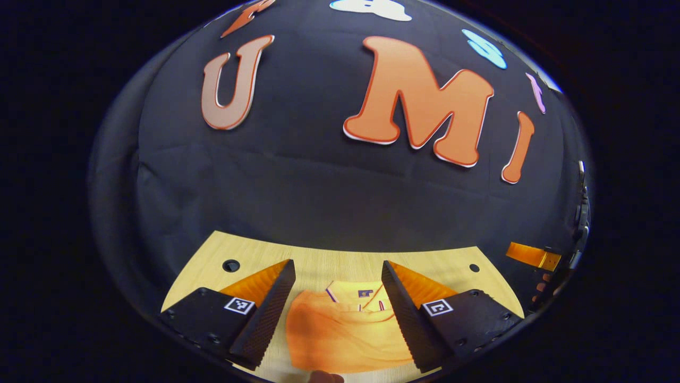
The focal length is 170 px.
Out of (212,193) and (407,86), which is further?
(212,193)

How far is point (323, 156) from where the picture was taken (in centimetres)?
35.3

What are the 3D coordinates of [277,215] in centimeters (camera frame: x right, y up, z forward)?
(-16.9, -6.2, 43.1)

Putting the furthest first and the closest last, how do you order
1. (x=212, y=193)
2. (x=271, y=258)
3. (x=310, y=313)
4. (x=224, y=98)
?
1. (x=271, y=258)
2. (x=212, y=193)
3. (x=310, y=313)
4. (x=224, y=98)

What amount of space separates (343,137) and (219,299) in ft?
1.139

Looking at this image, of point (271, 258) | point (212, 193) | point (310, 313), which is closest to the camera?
point (310, 313)

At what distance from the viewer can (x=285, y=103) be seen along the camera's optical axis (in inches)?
11.26

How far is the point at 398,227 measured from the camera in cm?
48.1

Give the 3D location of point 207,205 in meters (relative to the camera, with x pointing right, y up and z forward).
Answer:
(-0.399, -0.038, 0.401)

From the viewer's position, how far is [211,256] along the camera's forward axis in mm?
385

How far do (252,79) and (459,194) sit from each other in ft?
2.069

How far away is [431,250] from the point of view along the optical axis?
1.870 ft

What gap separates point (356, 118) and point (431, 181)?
26.4 centimetres

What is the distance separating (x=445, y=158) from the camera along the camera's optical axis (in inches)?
13.91

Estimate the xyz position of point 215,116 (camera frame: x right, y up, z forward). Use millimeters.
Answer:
(-292, 207, 278)

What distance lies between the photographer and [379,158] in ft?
1.181

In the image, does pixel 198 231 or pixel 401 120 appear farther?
pixel 198 231

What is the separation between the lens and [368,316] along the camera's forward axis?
30.9 centimetres

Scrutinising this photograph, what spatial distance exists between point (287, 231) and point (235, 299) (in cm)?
41.5

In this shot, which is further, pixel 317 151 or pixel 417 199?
pixel 417 199

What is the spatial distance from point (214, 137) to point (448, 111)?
552 millimetres

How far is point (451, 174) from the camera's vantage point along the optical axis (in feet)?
1.247

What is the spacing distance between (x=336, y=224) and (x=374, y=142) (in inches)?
10.24
